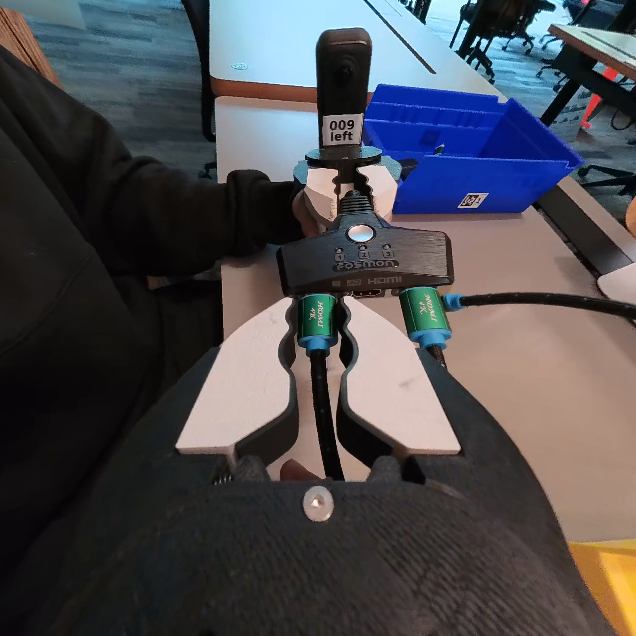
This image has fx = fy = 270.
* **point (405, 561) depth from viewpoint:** 4.3 cm
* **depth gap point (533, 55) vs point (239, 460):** 376.9 cm
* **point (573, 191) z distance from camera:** 57.0 cm
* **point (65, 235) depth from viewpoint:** 22.3 cm
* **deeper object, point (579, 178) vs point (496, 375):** point (579, 178)
